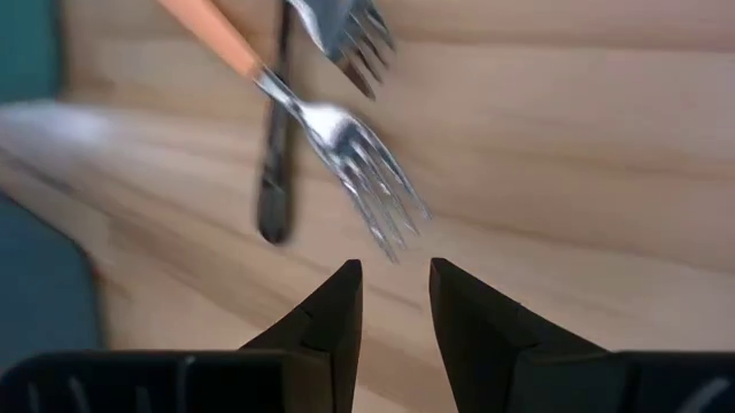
How big is the gap between the gripper tips and the cream-handled fork @ <350, 149>?
~5.6 cm.
Across and up/down, how far is the black utensil @ <277, 196> from where the TCP is pointing?
Left 5.1 cm, up 0.0 cm.
In the direction the gripper is pointing, how far off is the black utensil @ <277, 196>?
~6.6 cm.
